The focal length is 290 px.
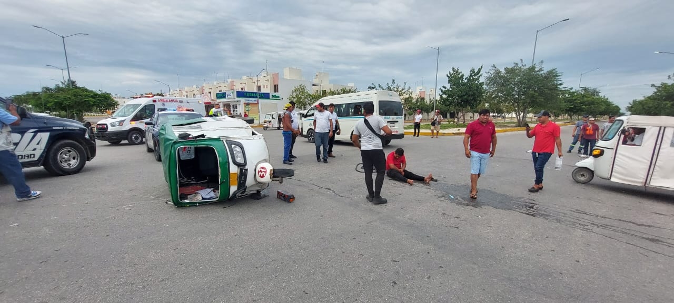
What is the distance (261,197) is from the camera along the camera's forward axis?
5020 millimetres

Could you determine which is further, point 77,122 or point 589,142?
point 589,142

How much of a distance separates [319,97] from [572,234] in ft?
123

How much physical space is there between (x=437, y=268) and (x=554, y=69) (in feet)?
110

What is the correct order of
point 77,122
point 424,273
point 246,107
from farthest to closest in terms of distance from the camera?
point 246,107 > point 77,122 > point 424,273

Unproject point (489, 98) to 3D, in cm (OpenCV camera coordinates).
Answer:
(1632, -566, 3072)

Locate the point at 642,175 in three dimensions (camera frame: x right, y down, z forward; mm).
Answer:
(5799, 465, 5453)

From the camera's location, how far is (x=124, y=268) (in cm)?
284

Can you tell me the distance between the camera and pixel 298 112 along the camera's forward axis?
17281 mm

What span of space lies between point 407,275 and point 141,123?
1442cm

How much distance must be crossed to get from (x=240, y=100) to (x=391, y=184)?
34820mm

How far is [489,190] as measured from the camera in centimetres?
583

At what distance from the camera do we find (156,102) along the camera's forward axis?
46.2ft

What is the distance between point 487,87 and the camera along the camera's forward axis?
30.4m

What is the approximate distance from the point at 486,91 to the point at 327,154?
91.5ft

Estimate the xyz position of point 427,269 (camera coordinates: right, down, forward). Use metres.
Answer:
(0.91, 1.19, 2.90)

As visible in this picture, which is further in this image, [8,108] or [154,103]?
[154,103]

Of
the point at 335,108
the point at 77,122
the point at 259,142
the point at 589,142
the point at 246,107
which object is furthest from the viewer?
the point at 246,107

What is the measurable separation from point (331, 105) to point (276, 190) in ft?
14.3

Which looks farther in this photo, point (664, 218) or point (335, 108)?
point (335, 108)

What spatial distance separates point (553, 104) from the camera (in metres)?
28.0

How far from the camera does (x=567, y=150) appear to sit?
478 inches

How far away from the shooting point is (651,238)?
3740mm
